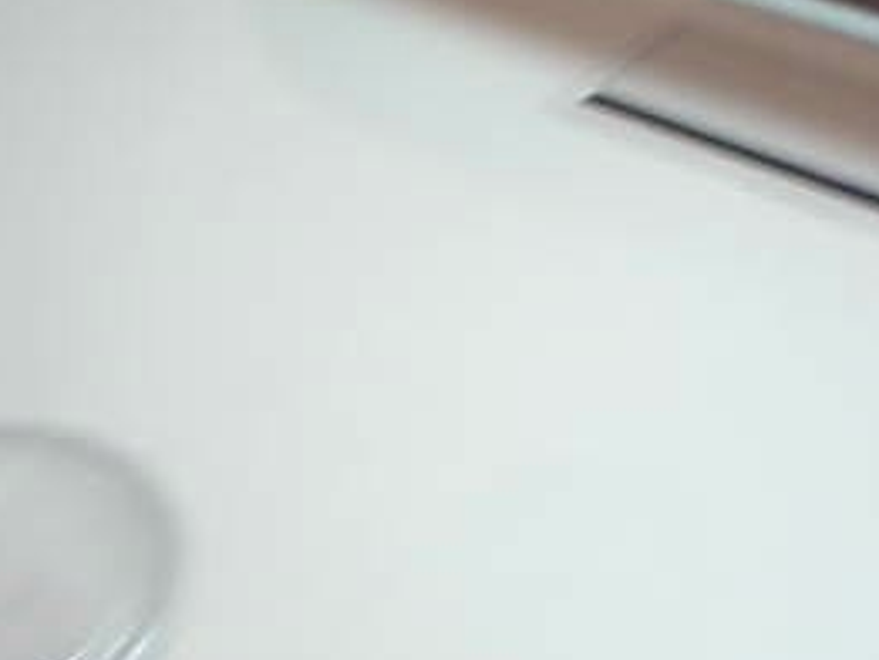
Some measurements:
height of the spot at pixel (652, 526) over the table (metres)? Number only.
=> 0.000
